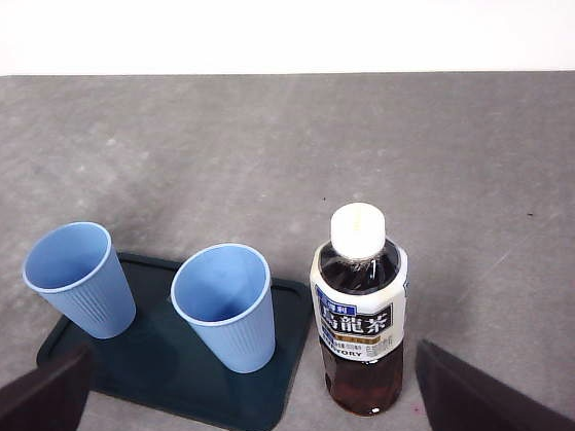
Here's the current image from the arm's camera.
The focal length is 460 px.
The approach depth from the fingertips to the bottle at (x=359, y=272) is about 0.14 m.
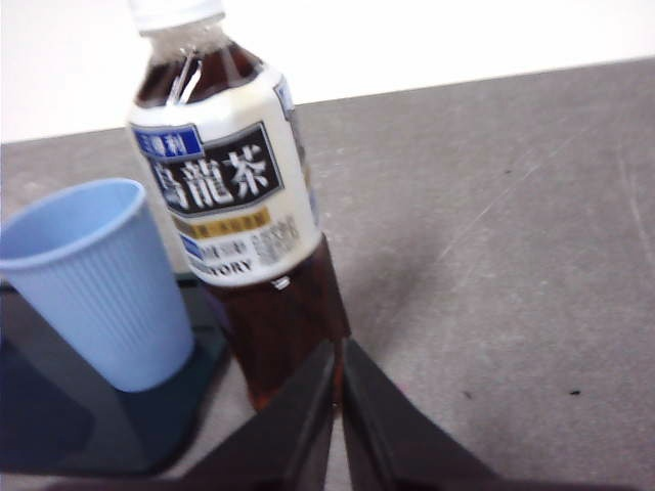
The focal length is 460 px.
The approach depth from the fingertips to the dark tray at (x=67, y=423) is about 0.10 m.
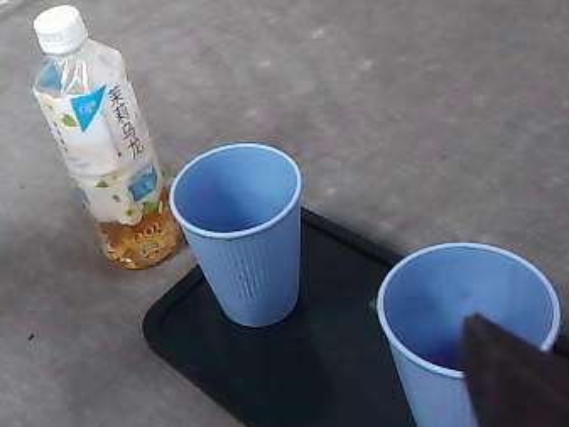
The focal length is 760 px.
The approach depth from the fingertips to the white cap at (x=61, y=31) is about 0.36 m.
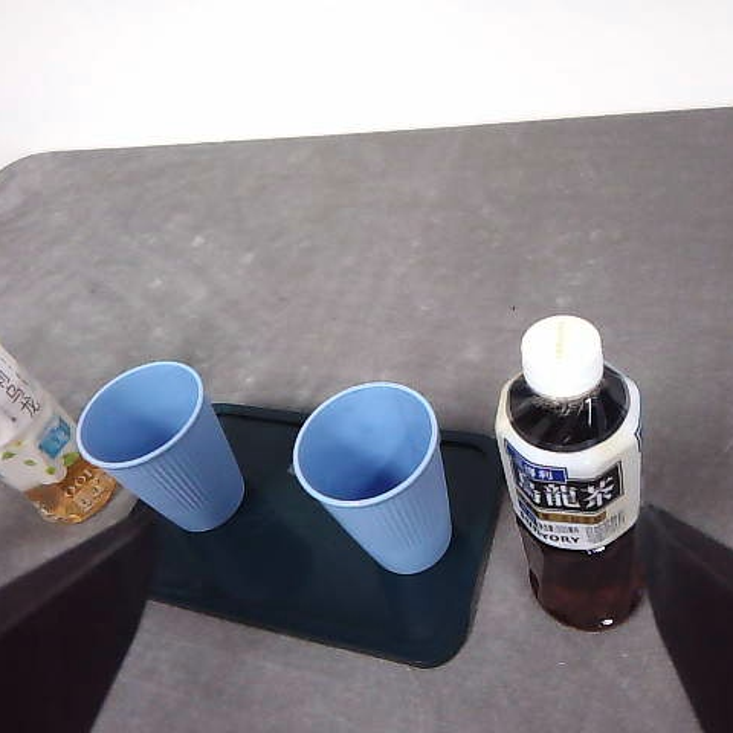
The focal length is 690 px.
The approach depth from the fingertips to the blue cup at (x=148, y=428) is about 0.32 m.
